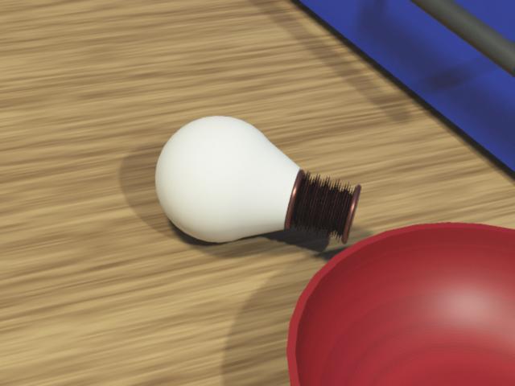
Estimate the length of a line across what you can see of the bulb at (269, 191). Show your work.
Real size ≈ 8.1 cm
Opposite edges: (157, 163), (354, 213)
Size in the image = √((354 − 157)² + (213 − 163)²) = 203 px
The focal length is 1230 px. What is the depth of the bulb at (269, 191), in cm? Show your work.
Depth = focal length × real size ÷ size in the image = 1230 × 8.1 ÷ 203 = 49.1 cm
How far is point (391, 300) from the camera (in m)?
0.47
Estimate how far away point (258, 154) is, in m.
0.48
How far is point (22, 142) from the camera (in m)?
0.54
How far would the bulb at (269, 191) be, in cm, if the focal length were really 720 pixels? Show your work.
Depth = focal length × real size ÷ size in the image = 720 × 8.1 ÷ 203 = 28.7 cm
